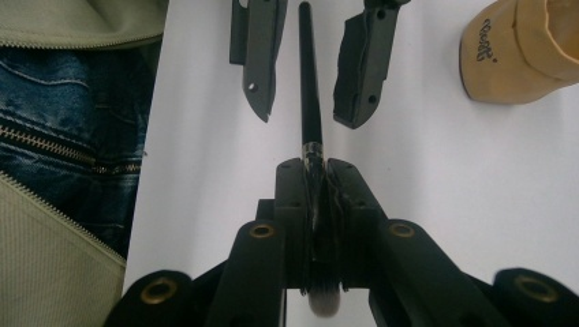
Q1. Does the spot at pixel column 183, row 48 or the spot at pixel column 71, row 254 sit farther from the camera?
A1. the spot at pixel column 183, row 48

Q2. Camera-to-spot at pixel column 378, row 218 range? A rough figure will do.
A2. about 8 cm

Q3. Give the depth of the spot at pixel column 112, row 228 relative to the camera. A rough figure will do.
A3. about 23 cm

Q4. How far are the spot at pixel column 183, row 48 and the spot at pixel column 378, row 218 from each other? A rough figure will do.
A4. about 21 cm

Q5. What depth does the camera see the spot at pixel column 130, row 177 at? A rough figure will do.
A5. about 23 cm

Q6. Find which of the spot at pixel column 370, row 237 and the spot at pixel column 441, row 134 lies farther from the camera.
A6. the spot at pixel column 441, row 134

